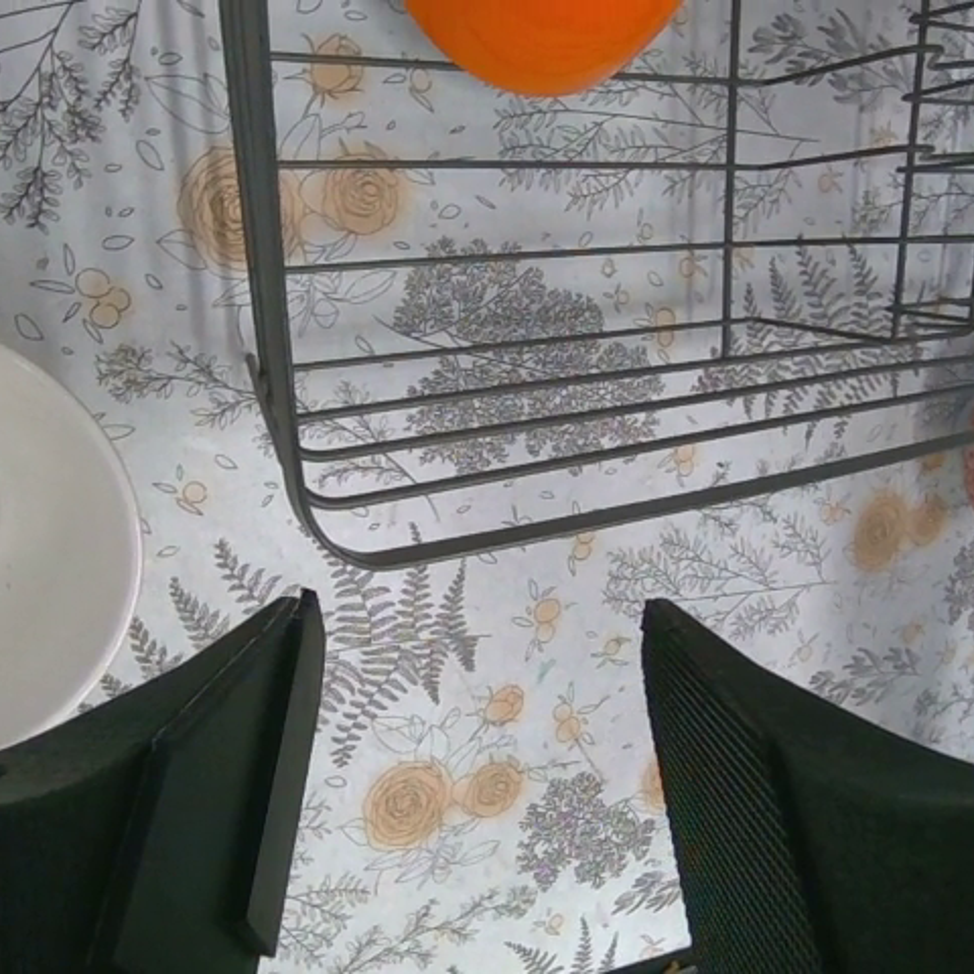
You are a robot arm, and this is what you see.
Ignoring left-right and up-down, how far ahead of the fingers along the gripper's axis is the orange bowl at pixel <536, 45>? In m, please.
Roughly 0.191 m ahead of the tips.
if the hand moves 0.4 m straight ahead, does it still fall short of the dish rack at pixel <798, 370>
no
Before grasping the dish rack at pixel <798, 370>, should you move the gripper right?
yes
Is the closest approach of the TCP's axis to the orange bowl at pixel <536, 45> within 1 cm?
no
